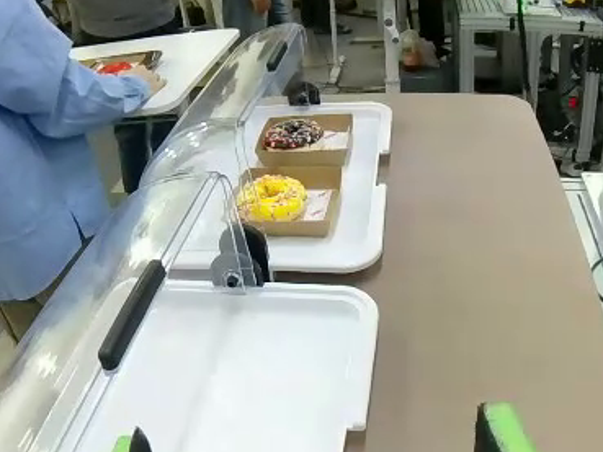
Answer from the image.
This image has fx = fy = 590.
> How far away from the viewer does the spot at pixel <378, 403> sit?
527 mm.
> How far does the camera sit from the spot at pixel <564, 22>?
2052 mm.
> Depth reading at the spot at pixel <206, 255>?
697 mm.
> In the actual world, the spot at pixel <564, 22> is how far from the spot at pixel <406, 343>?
1954 mm.
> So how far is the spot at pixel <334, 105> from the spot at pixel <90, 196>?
455 mm.
